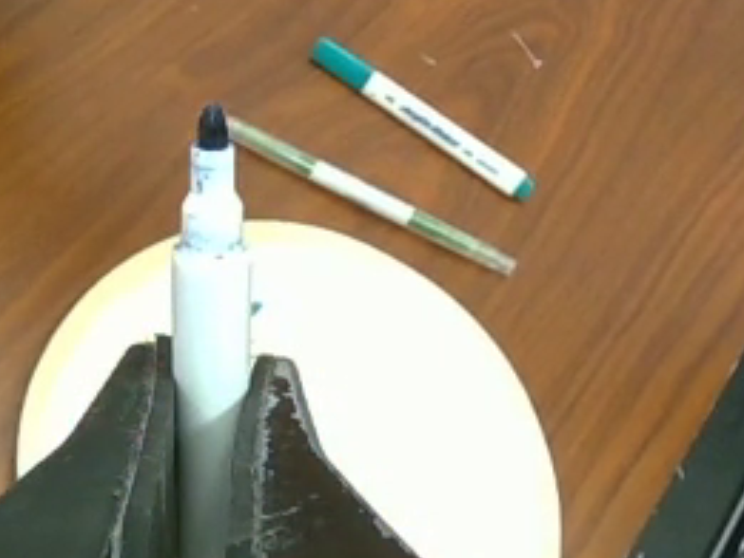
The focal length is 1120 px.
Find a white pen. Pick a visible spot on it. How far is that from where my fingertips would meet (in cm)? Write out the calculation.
Where the fingertips would meet: pixel (213, 377), depth ≈ 14.8 cm
White pen: pixel (400, 101), depth ≈ 52.6 cm
Forward = object depth - fingertip depth = 52.6 - 14.8 = 37.8 cm
Right of the fingertips ≈ 6.8 cm
Down from the fingertips ≈ -6.8 cm
Distance = sqrt(forward^2 + right^2 + down^2) = sqrt(37.8^2 + 6.8^2 + (-6.8)^2) = 39.0 cm
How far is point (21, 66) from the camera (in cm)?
48.0
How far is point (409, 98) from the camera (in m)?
0.527
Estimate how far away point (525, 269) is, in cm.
50.9
